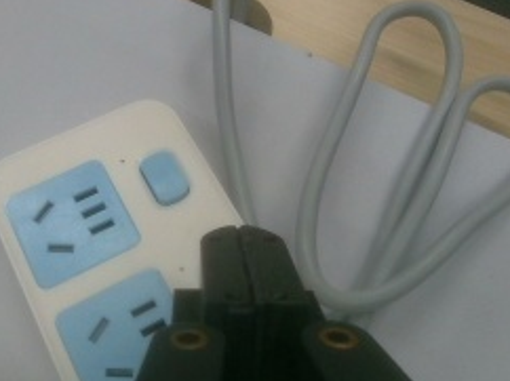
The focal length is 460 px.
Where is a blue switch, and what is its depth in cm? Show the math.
Position in the image: (159, 167)
Edge pixels: (148, 186), (182, 169)
Apparent size = sqrt((182 - 148)^2 + (186 - 169)^2) = 38 px
Real size: about 1.2 cm
Depth = focal length * real size / apparent size = 460 * 1.2 / 38 = 14.5 cm
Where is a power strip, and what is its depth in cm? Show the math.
Position in the image: (106, 198)
Edge pixels: (25, 292), (230, 203)
Apparent size = sqrt((230 - 25)^2 + (292 - 203)^2) = 223 px
Real size: about 6.9 cm
Depth = focal length * real size / apparent size = 460 * 6.9 / 223 = 14.2 cm
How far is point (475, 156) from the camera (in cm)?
20.2
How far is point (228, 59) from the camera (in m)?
0.182
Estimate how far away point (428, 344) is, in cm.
17.1
